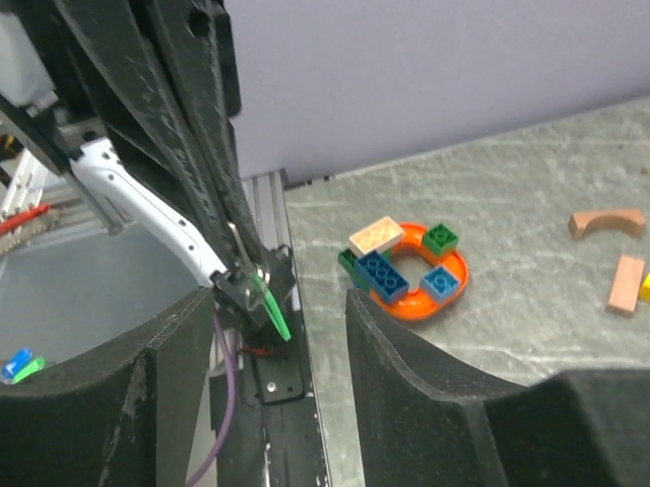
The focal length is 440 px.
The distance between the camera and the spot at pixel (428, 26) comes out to 61.1cm.
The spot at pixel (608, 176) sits 63.9cm from the camera.
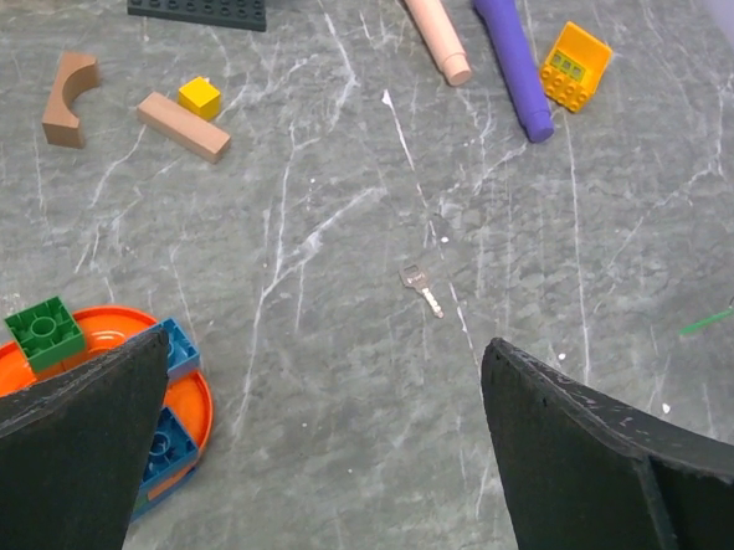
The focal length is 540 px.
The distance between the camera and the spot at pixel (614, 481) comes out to 7.5cm.
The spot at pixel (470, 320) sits 45.4cm from the camera.
